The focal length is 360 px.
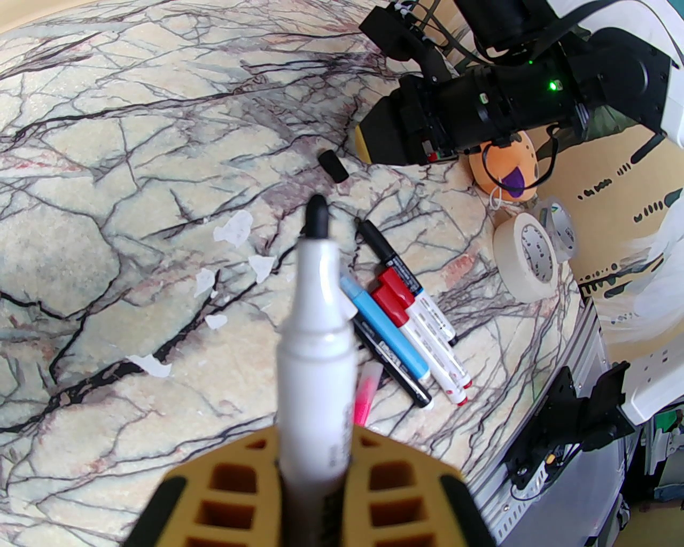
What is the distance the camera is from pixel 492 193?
0.381 metres

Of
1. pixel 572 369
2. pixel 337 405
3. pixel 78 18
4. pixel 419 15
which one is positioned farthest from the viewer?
pixel 419 15

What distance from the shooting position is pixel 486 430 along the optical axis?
0.312 metres

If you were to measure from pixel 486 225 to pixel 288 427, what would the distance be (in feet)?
1.389

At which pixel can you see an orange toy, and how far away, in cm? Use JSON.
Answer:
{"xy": [507, 165], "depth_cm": 35.8}

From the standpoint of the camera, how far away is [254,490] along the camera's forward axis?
0.218 feet

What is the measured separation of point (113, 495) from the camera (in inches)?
6.73

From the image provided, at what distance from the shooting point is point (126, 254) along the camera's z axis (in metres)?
0.232

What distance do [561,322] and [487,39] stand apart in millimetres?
442

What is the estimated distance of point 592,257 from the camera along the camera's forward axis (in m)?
0.500

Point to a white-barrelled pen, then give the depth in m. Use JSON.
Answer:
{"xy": [316, 342], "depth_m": 0.058}

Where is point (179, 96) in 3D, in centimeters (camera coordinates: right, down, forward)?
(-12.4, -15.5, 29.1)

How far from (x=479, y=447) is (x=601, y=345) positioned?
440mm

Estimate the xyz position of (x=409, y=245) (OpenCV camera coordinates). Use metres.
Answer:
(0.096, -0.017, 0.342)

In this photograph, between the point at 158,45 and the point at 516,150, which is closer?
the point at 158,45

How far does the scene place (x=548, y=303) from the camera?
430mm

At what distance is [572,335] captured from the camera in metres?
0.441

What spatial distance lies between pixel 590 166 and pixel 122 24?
0.731 m

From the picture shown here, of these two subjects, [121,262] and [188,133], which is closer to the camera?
[121,262]
